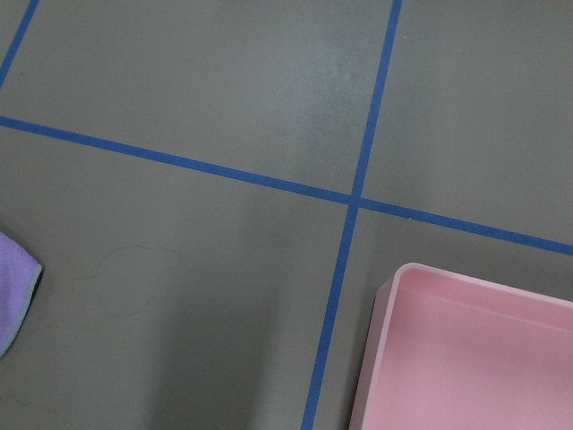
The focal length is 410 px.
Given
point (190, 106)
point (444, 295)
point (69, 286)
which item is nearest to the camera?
point (444, 295)

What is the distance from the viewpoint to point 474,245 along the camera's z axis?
1.330 feet

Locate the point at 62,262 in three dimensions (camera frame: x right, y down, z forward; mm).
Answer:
(-221, 47, 406)

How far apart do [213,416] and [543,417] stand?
0.297 meters

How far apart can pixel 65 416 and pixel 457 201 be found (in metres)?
0.423

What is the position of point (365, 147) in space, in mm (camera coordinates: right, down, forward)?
(81, -69, 429)

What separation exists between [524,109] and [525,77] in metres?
0.038

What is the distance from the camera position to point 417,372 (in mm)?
379

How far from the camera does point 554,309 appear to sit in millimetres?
316

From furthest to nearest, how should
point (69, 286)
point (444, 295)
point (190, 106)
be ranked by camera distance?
point (190, 106) → point (69, 286) → point (444, 295)

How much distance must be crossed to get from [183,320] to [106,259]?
9.8cm

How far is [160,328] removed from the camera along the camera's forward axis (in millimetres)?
391

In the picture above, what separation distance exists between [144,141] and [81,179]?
7.4 cm

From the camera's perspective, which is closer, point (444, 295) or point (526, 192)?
point (444, 295)

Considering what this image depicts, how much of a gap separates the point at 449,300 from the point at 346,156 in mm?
173

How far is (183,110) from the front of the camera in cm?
43.9

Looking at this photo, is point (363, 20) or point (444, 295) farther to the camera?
point (363, 20)

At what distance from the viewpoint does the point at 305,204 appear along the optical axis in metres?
0.416

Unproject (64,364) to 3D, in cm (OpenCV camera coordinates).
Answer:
(-20.9, 14.0, 38.5)

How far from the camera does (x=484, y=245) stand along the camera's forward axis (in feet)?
1.330

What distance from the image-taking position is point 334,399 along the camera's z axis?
0.376m

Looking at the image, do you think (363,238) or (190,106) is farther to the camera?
(190,106)

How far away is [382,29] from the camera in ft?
1.503
